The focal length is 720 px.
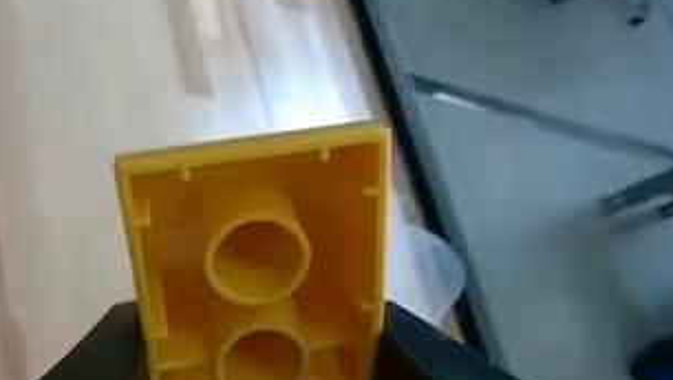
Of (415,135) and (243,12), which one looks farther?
(415,135)

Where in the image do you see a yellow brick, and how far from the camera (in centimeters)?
(257,359), 9.4 centimeters

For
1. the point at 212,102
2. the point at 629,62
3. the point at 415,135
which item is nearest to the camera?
the point at 212,102

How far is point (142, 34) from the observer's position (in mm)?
452

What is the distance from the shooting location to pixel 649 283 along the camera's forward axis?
3.284 metres

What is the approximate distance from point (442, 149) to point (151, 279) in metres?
2.577

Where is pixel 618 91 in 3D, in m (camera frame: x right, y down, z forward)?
(1.411, -0.497, 4.041)

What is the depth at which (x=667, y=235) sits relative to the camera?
3633 millimetres

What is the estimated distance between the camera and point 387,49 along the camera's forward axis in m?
0.628

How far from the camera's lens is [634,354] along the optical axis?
2.923 meters

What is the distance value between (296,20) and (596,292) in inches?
103.38

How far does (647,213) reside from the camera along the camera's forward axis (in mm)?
3604

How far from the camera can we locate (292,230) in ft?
0.278

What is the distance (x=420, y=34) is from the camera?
290.0 cm

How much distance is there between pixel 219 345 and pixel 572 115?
11.872ft

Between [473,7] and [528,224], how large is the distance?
1067 millimetres

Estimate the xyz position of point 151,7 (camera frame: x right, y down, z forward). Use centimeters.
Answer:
(-12.2, -12.0, 46.8)

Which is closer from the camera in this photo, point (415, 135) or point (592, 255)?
point (415, 135)
